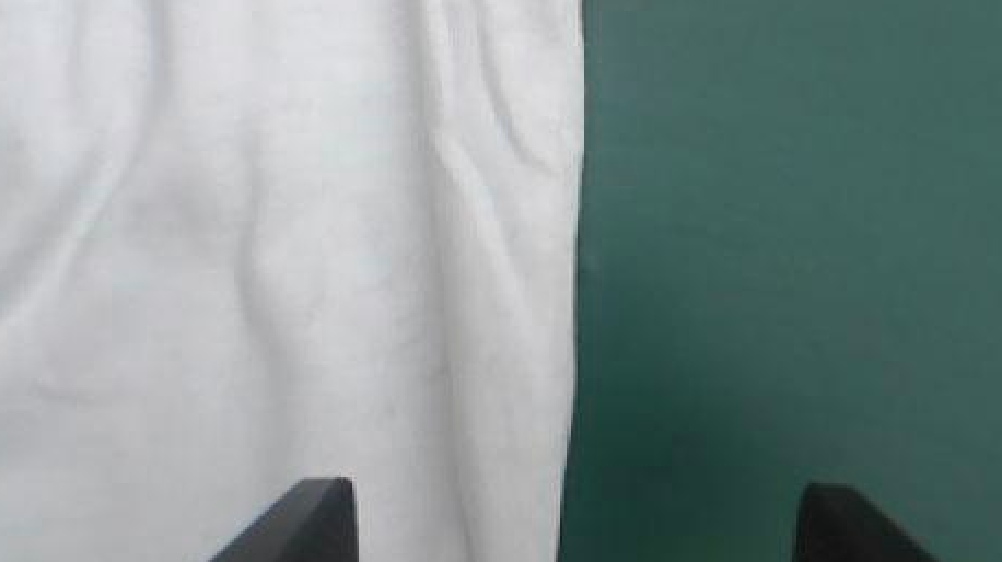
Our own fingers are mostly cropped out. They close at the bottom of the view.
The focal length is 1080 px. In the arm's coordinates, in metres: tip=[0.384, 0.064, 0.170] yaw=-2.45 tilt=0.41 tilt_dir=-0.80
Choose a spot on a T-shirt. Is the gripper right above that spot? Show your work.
T-shirt: at (224, 68)
Where the gripper would land: (583, 463)
Offset right in the image ≈ -0.071 m
Offset up in the image ≈ 0.074 m
Image right, in the arm's axes = (cos(yaw), sin(yaw)) = (cos(-2.45), sin(-2.45)) = (-0.770, -0.638)
Image up, in the arm's axes = (-sin(yaw), cos(yaw)) = (0.638, -0.770)
Move = offset right · image right + offset up · image up = -0.071 · (-0.770, -0.638) + 0.074 · (0.638, -0.770) = (0.102, -0.012) m
Goal = tip + move = (0.384, 0.064) + (0.102, -0.012) = (0.486, 0.052) m
Distance to move = √(0.102² + (-0.012)²) = 0.103 m
Lined up (within 0.02 m)? 0.103 ≥ 0.02, so no
